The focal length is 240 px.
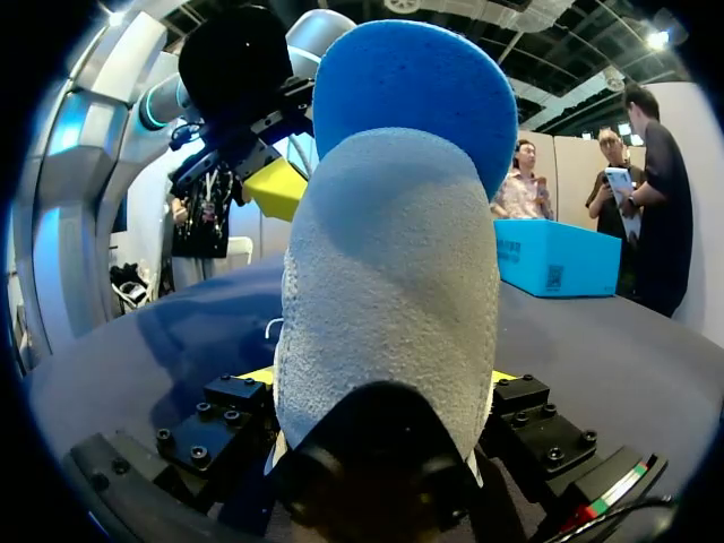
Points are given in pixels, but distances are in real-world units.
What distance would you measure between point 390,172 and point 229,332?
222 millimetres

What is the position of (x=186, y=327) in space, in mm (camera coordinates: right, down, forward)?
(-207, 53, 192)

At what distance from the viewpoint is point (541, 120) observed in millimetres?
3548

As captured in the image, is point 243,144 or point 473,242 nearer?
point 473,242

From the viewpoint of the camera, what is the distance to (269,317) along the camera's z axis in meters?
0.250

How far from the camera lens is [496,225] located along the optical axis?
0.528 m

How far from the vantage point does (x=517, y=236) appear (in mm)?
434

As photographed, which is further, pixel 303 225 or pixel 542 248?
pixel 542 248

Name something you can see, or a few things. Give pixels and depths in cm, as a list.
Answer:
- white shoe [391,307]: 5.4 cm

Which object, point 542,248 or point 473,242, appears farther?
point 542,248

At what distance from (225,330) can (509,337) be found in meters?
0.293

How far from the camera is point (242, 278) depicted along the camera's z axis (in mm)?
420

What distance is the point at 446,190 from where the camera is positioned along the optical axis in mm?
61

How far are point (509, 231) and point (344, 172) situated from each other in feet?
1.676

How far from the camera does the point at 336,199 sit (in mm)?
60

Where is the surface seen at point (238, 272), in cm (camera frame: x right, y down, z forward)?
(-31.7, -1.4, 47.5)

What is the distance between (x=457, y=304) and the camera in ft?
0.182

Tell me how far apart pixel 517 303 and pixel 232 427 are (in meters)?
0.387
